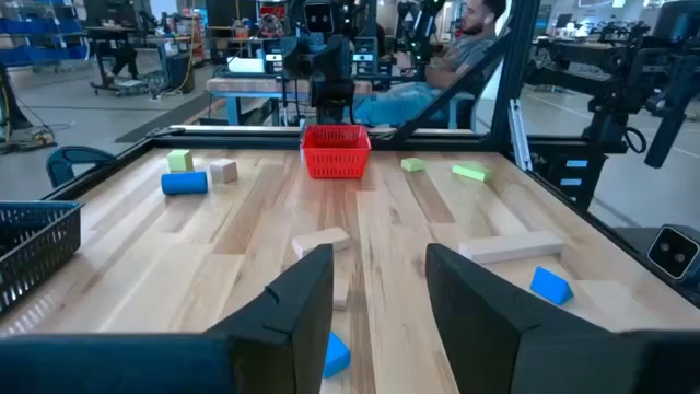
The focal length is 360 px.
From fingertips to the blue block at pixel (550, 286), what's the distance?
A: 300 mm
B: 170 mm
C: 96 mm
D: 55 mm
A
